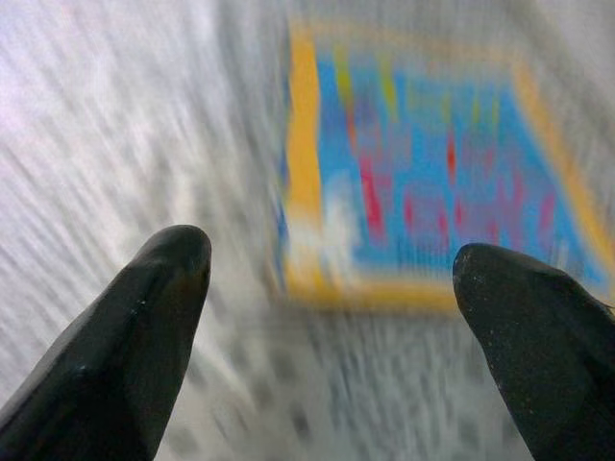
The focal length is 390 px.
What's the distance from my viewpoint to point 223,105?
Looks like 8.2 in.

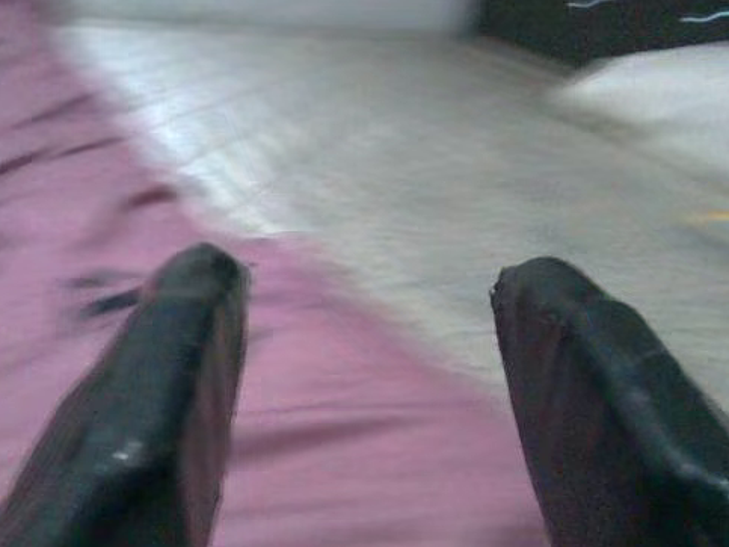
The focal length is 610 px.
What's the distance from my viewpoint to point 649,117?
Looks like 35.9 in.

